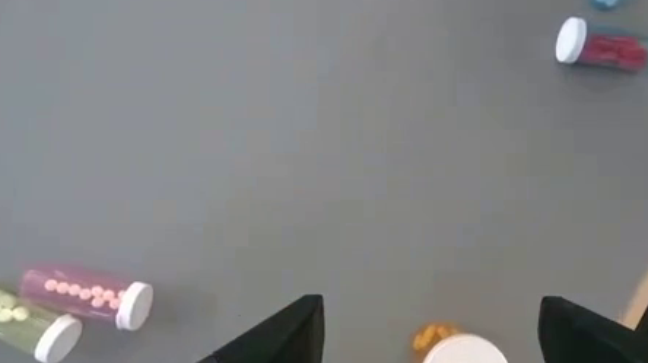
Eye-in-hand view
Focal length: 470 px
Determine whether the pink bottle at (81, 292) is wider than 1.5 cm. (yes/no)
Yes.

How long is it, the pink bottle at (81, 292) in cm? Reply in plain English.
Measured end to end, the pink bottle at (81, 292) is approximately 8 cm.

I'd like the distance from the camera to the pink bottle at (81, 292). Give it in cm. Reply in plain English.
The pink bottle at (81, 292) is at a depth of 27 cm.

